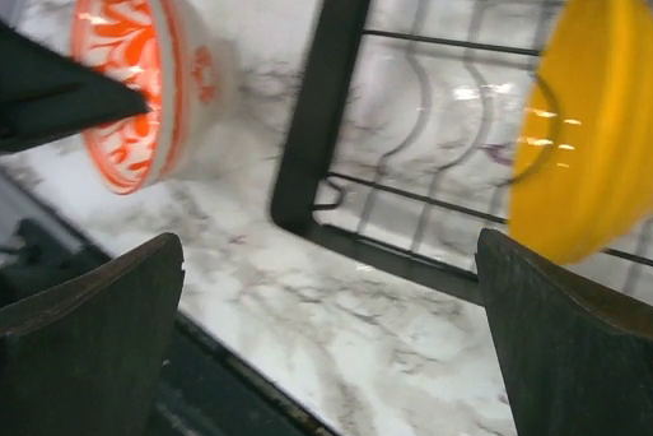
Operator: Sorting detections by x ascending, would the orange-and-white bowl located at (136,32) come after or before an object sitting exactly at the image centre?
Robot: before
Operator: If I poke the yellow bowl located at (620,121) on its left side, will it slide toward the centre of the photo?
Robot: no
